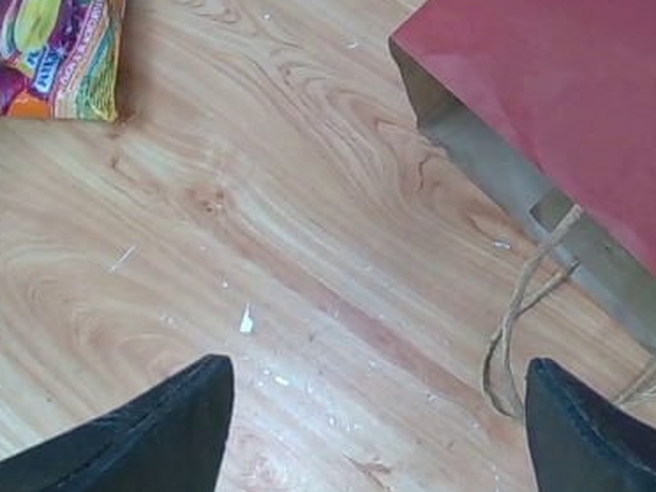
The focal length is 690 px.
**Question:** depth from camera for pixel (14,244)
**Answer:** It's 47.2 centimeters away.

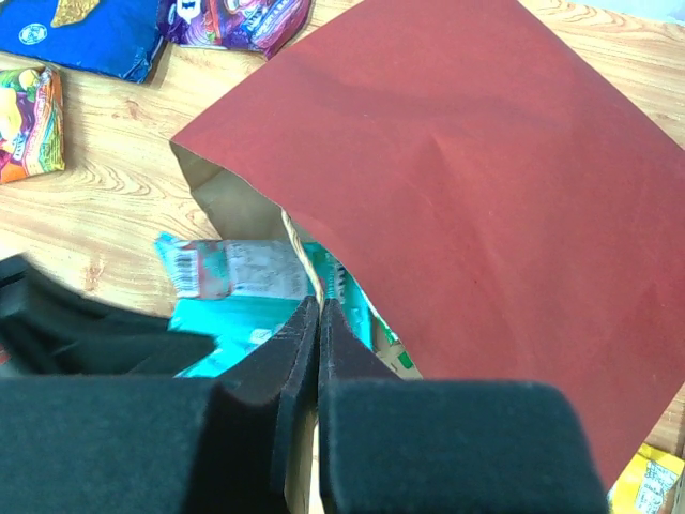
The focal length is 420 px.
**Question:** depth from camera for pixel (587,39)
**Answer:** It's 41.6 centimeters away.

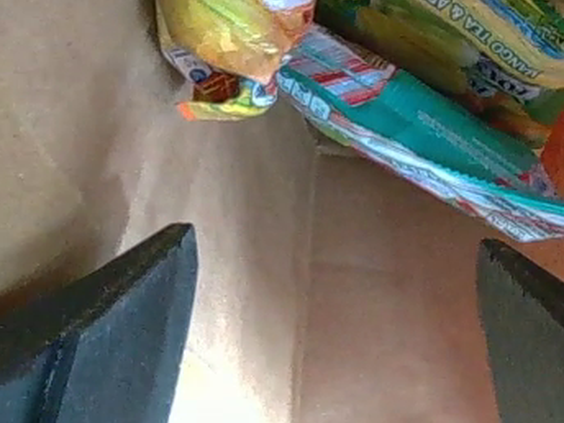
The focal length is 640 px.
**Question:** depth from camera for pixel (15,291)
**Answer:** It's 11.2 centimeters away.

